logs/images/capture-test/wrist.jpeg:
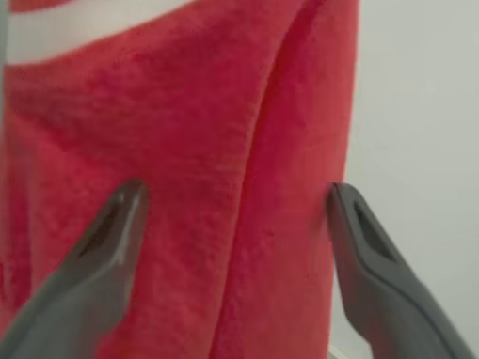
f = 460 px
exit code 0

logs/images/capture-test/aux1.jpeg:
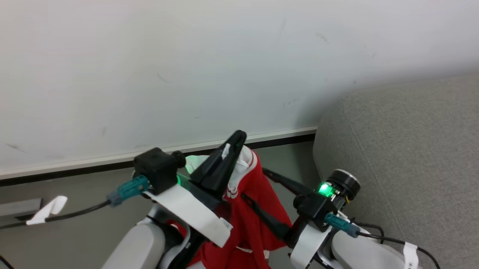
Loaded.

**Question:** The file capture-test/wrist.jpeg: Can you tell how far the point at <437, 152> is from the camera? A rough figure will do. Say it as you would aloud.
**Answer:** Fifty-three centimetres

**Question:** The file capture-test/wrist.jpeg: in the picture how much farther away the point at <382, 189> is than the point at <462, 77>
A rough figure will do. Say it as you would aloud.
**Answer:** Ten centimetres

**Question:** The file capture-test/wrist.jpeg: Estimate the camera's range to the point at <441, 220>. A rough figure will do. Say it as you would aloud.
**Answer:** Fifty-five centimetres

